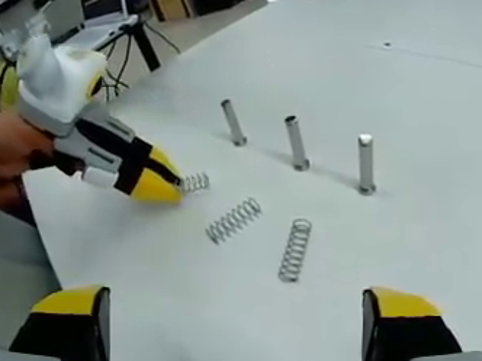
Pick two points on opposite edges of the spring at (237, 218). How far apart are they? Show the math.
True size ≈ 5.6 cm
Edges: (209, 238), (258, 204)
Size in pixels = √((258 - 209)² + (238 - 204)²) = 60 px
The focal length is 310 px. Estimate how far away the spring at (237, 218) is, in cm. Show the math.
Depth = focal length · true size / size in pixels = 310 · 5.6 / 60 = 28.9 cm
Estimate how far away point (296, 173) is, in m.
0.304
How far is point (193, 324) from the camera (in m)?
0.214
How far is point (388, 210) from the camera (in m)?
0.234
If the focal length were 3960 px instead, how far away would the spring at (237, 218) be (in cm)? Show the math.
Depth = focal length · true size / size in pixels = 3960 · 5.6 / 60 = 369.6 cm
